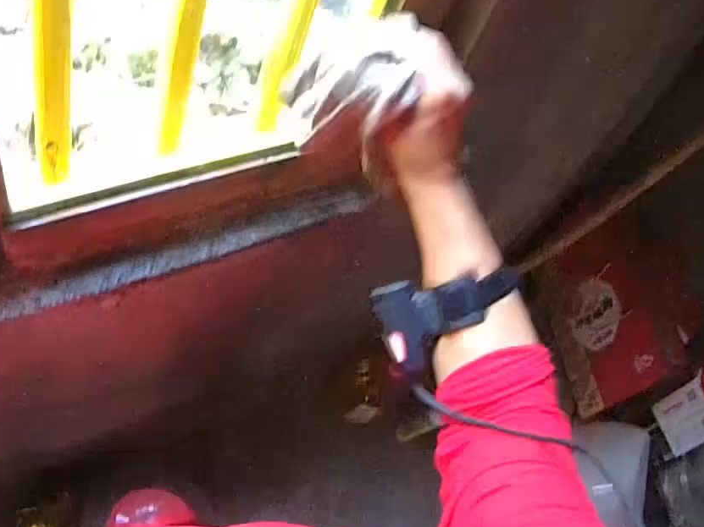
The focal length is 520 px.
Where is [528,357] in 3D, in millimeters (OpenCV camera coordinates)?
(131, 69, 360)

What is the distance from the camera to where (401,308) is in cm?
39.5

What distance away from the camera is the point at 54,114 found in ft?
1.099

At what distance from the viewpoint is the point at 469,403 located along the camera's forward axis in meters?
0.360

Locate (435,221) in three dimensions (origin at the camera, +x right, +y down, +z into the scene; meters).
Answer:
(0.063, -0.030, 0.387)

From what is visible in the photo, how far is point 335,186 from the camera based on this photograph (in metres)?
0.575

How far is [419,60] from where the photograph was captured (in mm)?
355

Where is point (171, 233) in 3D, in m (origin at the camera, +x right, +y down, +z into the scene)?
(-0.167, -0.027, 0.464)

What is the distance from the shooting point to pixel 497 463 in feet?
0.982

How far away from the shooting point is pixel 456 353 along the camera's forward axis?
383mm

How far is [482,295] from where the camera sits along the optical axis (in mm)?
372

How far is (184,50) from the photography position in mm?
368
